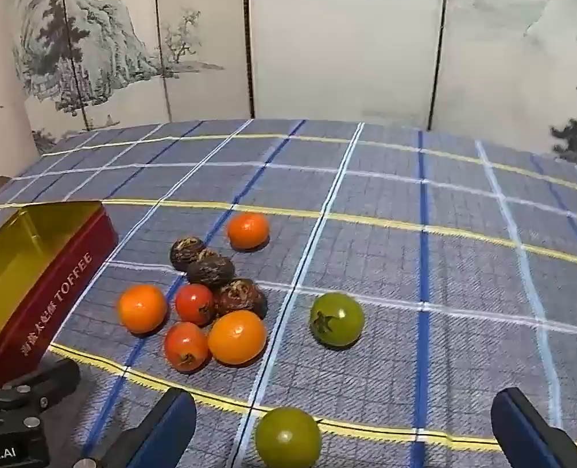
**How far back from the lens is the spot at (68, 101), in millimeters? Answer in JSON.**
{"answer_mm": 1353}

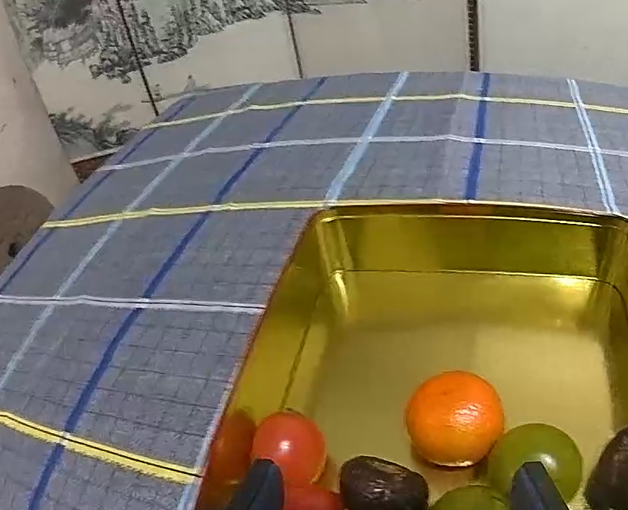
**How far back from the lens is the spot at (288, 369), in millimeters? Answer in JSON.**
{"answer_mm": 227}

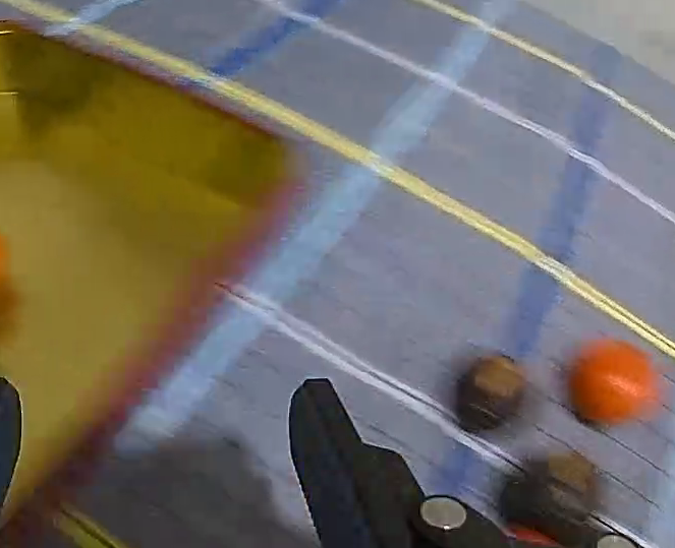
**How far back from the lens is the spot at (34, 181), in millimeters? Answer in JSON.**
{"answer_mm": 255}

